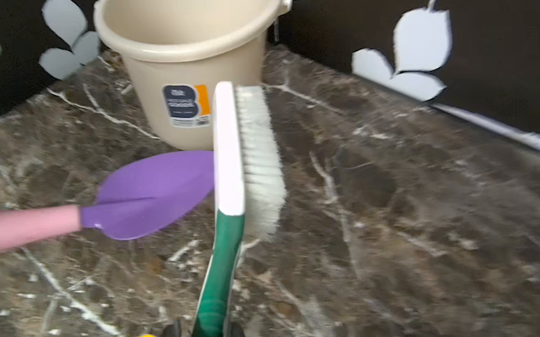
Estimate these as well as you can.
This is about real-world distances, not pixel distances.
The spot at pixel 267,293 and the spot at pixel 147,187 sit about 0.191 metres from each other.
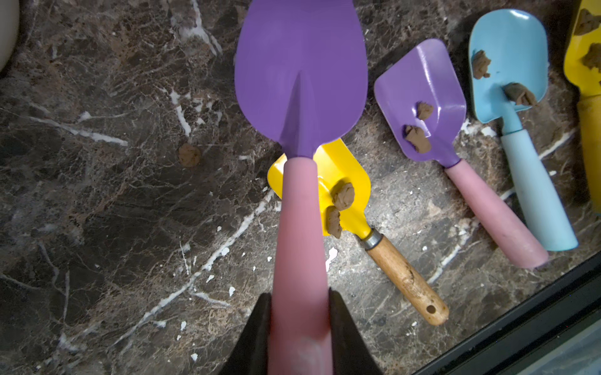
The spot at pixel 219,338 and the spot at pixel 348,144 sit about 0.210 metres from each other.
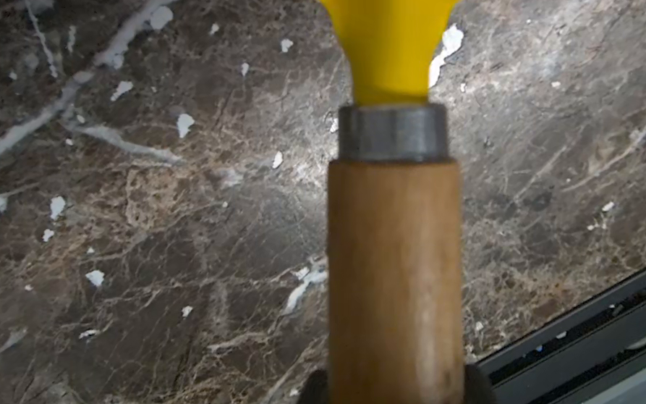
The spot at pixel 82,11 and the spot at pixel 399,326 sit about 0.145 metres from each other.
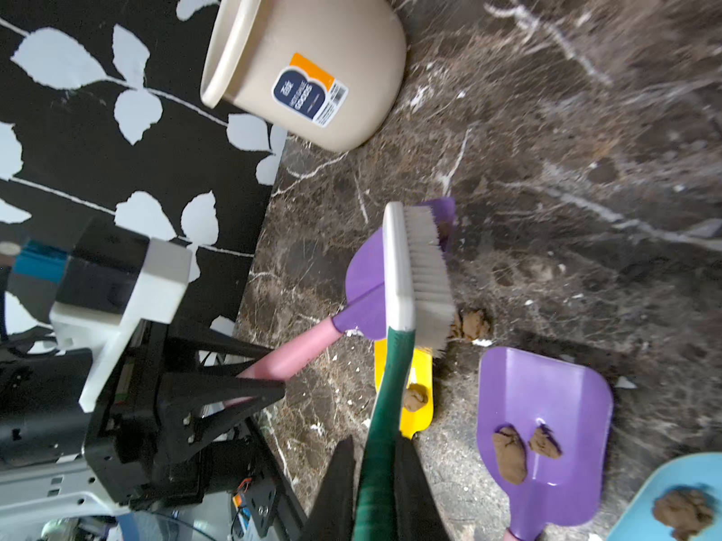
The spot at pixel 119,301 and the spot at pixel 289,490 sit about 0.336 metres from each other.
